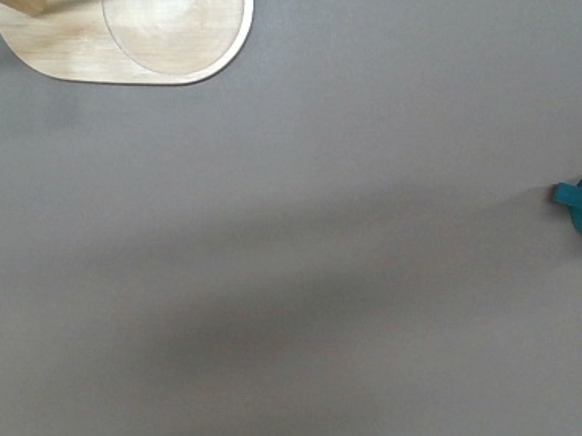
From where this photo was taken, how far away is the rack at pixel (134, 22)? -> The z-distance from the camera to the rack at pixel (134, 22) is 50.5 cm.
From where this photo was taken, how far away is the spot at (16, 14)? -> The z-distance from the camera to the spot at (16, 14) is 49.4 cm.
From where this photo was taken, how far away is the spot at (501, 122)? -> The z-distance from the camera to the spot at (501, 122) is 55.9 cm.
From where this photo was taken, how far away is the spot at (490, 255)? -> The z-distance from the camera to the spot at (490, 255) is 58.4 cm.
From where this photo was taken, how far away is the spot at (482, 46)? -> The z-distance from the camera to the spot at (482, 46) is 54.4 cm.
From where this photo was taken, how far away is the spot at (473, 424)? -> The z-distance from the camera to the spot at (473, 424) is 61.8 cm.
